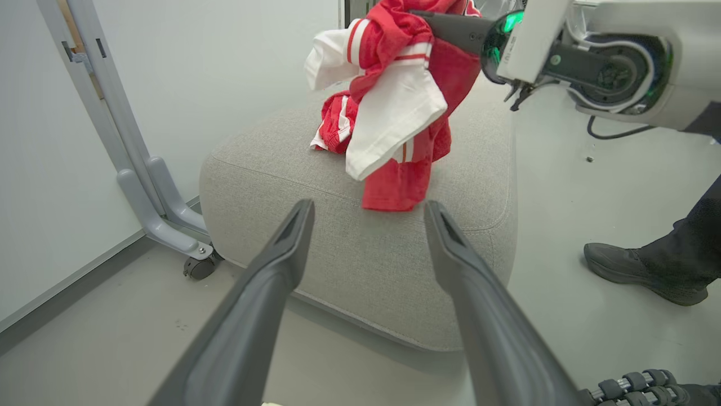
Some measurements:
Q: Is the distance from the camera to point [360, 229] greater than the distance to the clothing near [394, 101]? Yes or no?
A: Yes.
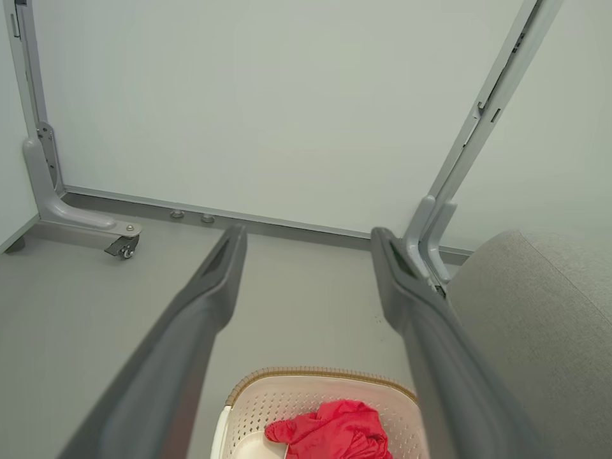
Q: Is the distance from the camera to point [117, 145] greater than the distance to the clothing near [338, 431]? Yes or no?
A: Yes.
